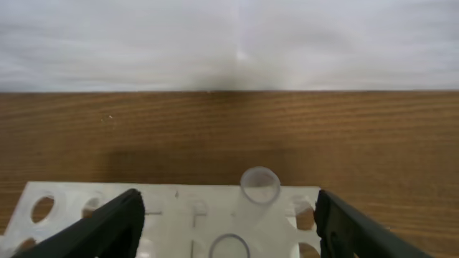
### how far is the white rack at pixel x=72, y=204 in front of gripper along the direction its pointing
2.5 cm

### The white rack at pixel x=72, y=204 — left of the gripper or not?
yep

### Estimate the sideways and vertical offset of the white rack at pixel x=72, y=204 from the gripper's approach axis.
left by 9.3 cm, down by 2.9 cm

